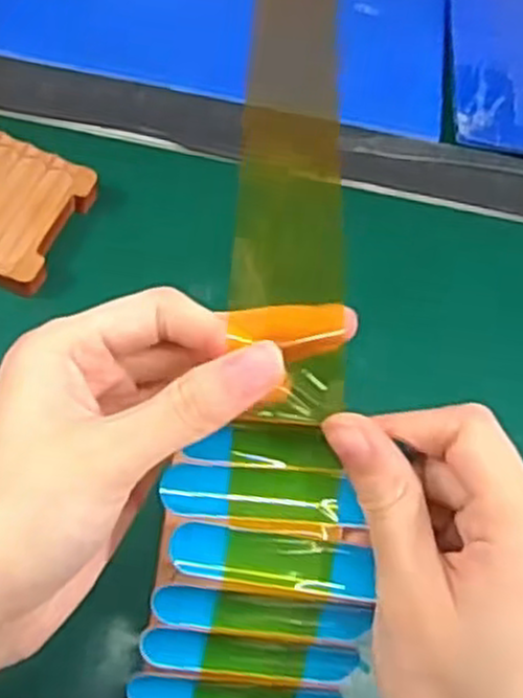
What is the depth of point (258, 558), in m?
0.213
